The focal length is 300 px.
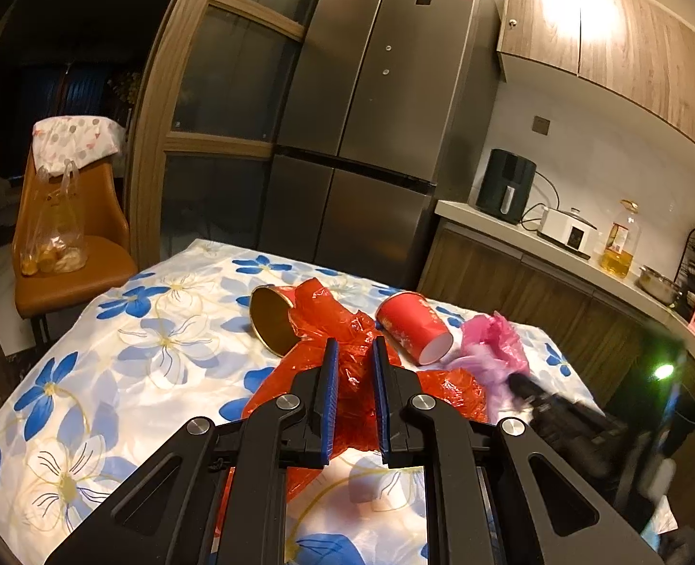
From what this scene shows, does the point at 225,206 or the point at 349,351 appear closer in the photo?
the point at 349,351

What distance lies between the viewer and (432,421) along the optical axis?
0.232 ft

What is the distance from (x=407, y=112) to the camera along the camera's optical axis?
0.800 metres

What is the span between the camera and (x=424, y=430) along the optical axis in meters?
0.071

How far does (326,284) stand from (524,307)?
2.436ft

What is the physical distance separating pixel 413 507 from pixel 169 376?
0.225 meters

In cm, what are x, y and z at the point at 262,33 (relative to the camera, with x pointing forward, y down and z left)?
(84.7, -102.5, 36.4)

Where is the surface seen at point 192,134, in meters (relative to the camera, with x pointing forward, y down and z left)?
(0.852, -0.528, 0.567)

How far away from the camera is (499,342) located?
0.315 meters

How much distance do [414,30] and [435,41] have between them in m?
0.091

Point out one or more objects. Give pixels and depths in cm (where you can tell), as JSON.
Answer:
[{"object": "air fryer", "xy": [506, 193], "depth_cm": 103.0}, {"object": "flowered tablecloth", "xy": [120, 354], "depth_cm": 20.5}, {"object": "orange chair", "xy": [96, 239]}, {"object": "crumpled red plastic bag", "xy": [437, 387], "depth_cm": 11.9}, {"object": "steel fridge", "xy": [369, 138], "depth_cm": 89.2}, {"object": "counter", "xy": [528, 239], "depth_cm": 80.1}]

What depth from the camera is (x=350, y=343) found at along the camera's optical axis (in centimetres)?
13.1

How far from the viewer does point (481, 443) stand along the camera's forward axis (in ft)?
0.219

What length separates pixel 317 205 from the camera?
1.075 m

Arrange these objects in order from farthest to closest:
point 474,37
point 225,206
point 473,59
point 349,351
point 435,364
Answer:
point 225,206 → point 473,59 → point 474,37 → point 435,364 → point 349,351

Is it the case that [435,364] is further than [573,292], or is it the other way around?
[573,292]

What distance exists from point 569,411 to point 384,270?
83.8 centimetres

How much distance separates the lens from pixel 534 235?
37.78 inches
